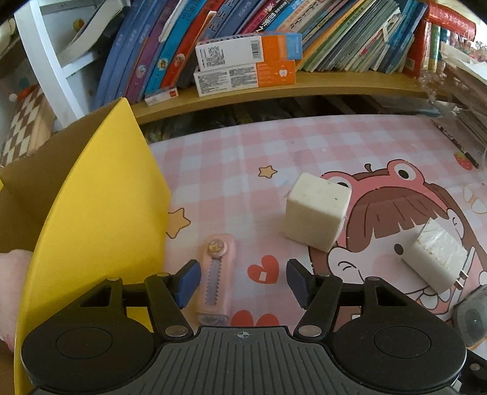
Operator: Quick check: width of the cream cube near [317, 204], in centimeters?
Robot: 4.0
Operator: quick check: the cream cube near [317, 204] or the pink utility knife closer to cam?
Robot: cream cube
